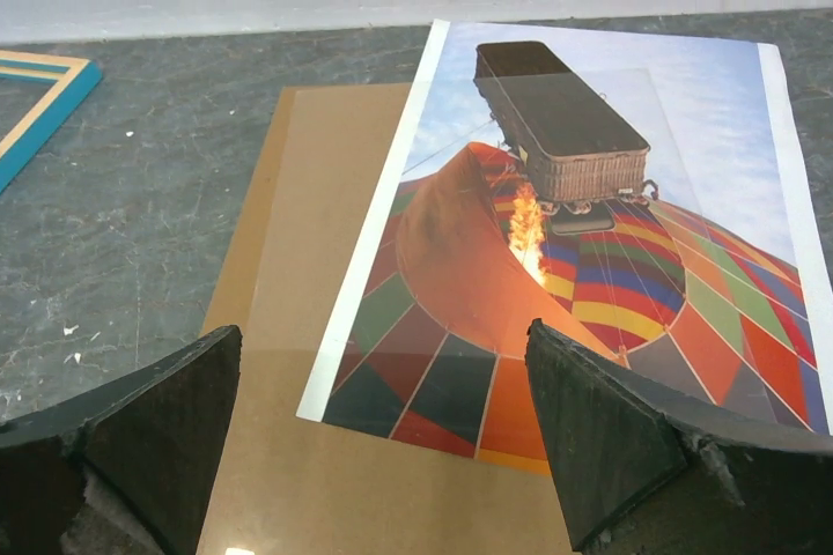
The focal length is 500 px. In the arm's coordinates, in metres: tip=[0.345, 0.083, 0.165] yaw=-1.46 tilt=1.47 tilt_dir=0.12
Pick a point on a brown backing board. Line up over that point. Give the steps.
Brown backing board: at (326, 490)
Spot straight below the gripper: (415, 459)
Gap right in the picture ≈ -0.049 m
Gap up in the picture ≈ -0.016 m
Picture right, in the arm's axes = (cos(yaw), sin(yaw)) = (cos(-1.46), sin(-1.46)) = (0.111, -0.994)
Picture up, in the arm's axes = (-sin(yaw), cos(yaw)) = (0.994, 0.111)
Move = gap right × picture right + gap up × picture up = -0.049 × (0.111, -0.994) + (-0.016) × (0.994, 0.111) = (-0.021, 0.047) m
Target = tip + move = (0.345, 0.083) + (-0.021, 0.047) = (0.324, 0.130) m
Length of the move = √((-0.021)² + 0.047²) = 0.051 m
Lined up before moving (within 0.02 m)? 0.051 ≥ 0.02, so no
